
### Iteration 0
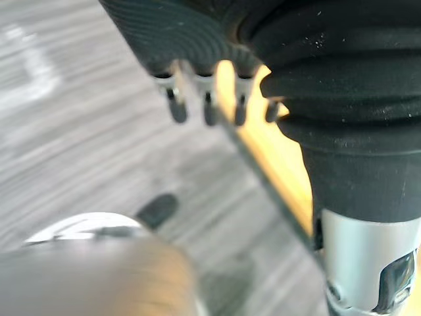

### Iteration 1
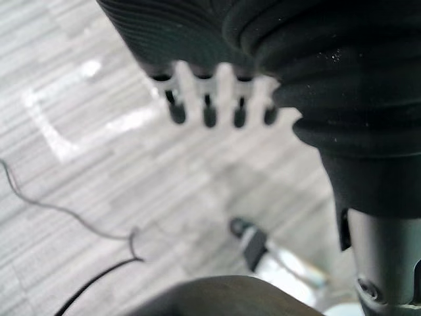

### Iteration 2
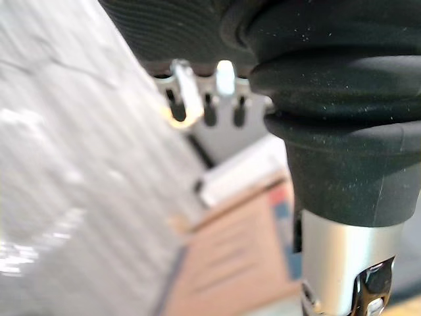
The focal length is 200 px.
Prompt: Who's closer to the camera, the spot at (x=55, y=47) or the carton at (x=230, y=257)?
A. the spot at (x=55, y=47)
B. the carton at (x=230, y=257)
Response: B.

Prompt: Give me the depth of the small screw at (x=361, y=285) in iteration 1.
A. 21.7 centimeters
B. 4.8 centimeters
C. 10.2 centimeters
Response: C.

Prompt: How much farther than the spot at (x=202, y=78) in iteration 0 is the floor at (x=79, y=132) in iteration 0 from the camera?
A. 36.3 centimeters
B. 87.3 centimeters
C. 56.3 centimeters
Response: A.

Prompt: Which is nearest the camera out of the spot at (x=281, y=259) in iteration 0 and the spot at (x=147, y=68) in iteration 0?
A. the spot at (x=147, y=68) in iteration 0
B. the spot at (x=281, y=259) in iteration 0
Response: A.

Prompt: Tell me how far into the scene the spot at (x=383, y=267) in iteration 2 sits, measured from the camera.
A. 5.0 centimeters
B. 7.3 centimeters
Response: B.

